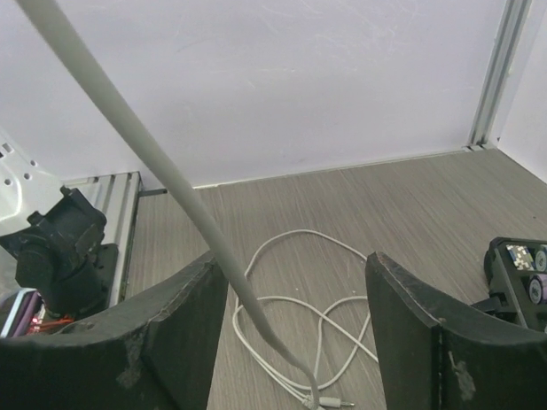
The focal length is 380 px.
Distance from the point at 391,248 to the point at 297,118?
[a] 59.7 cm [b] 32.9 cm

b

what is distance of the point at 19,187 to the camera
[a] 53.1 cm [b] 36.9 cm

b

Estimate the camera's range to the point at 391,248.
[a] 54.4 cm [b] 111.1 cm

a

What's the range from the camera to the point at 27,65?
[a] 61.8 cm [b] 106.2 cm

a

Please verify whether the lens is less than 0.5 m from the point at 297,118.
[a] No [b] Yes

a

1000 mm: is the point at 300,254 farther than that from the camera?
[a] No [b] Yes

a

